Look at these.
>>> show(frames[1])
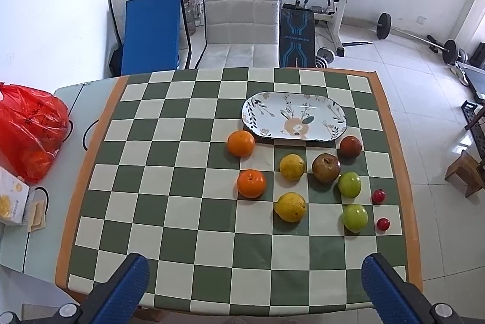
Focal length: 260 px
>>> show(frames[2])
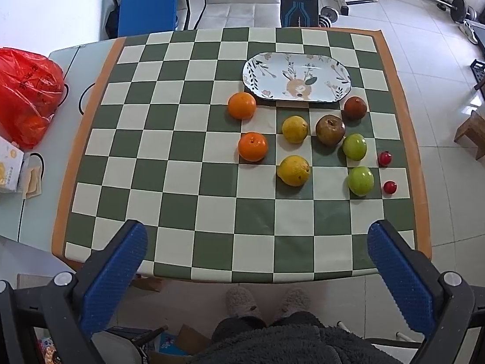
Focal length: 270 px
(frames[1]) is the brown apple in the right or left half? right
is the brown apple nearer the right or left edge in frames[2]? right
